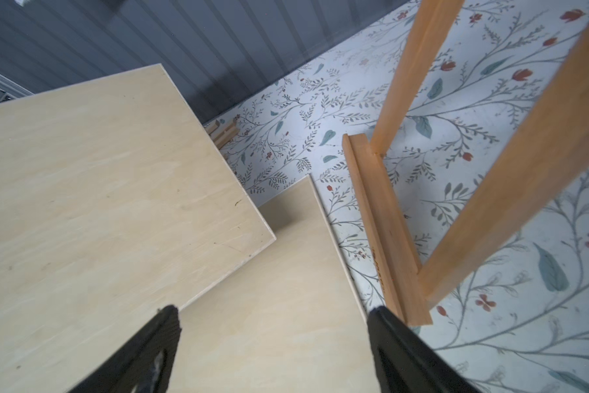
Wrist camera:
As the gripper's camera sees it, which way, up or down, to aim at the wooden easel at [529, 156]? Judging by the wrist camera, the tool tip reaches alignment with the wooden easel at [529, 156] by moving up.
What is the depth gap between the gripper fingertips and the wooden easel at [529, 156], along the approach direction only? The approach-axis offset between the TCP and the wooden easel at [529, 156] is 1.2 centimeters.
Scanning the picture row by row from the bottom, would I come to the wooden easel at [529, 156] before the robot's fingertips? No.
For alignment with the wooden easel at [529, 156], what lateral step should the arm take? The TCP must translate sideways to align with the wooden easel at [529, 156], by 8.8 centimeters to the right.
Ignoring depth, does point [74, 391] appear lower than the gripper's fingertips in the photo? Yes.
